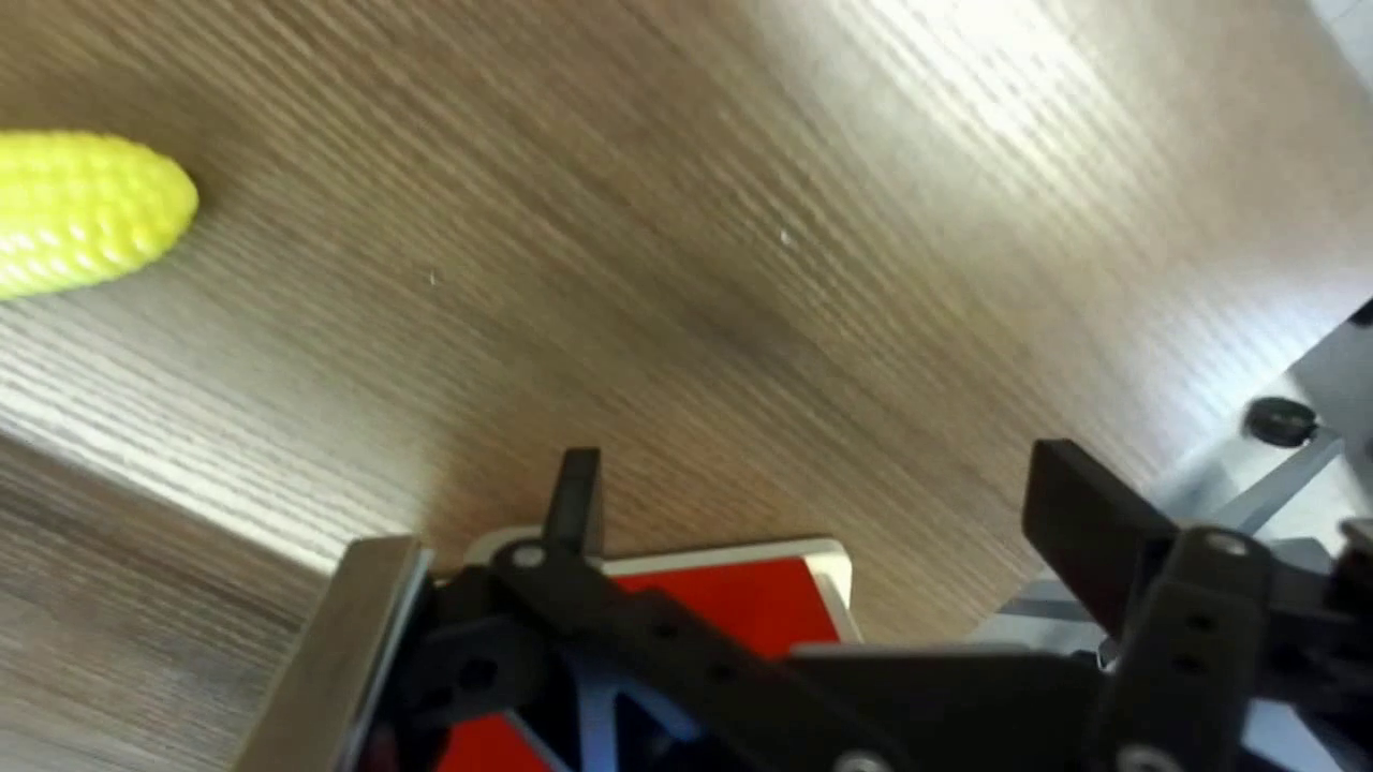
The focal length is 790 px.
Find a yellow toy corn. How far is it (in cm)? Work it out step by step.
Position in the image: (98, 196)
Endpoints: (99, 135), (99, 281)
Size in the image = 281 - 135 = 146 px
Actual size ≈ 3.0 cm
Distance from the camera = focal length × actual size / size in the image = 790 × 3.0 / 146 = 16.2 cm
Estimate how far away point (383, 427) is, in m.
0.221
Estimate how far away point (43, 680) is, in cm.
24.8
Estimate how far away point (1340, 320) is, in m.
0.238
